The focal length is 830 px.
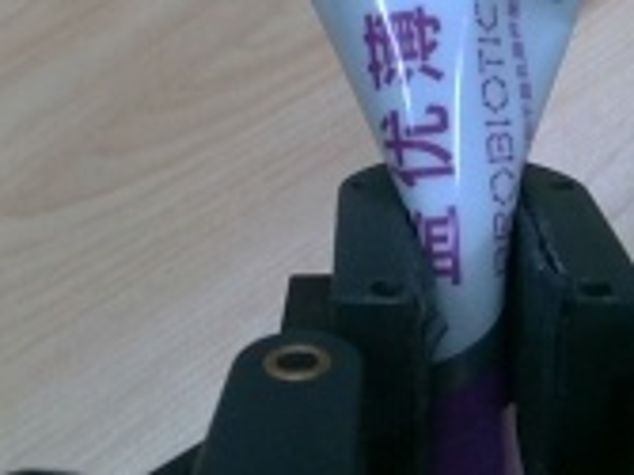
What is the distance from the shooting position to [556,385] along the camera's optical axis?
79 millimetres

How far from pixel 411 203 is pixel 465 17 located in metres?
0.020

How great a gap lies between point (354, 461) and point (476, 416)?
33 millimetres

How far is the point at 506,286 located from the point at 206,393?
145mm

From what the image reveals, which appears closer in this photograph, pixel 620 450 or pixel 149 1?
pixel 620 450

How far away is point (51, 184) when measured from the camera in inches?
9.79

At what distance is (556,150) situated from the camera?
231mm

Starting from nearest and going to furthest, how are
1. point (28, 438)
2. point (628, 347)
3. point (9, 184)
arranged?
1. point (628, 347)
2. point (28, 438)
3. point (9, 184)

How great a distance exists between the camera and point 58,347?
0.234 meters

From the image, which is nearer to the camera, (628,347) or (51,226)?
(628,347)

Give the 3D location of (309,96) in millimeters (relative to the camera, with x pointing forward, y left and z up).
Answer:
(247, 2, 42)

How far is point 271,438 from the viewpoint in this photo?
0.064 m

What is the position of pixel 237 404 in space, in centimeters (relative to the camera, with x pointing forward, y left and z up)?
(6.8, 0.6, -1.3)

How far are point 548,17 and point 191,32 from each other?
19.1 centimetres

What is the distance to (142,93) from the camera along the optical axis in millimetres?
254

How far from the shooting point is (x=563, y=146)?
232mm

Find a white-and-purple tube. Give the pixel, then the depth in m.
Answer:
(442, 17), 0.080 m

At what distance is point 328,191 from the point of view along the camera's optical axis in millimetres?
237
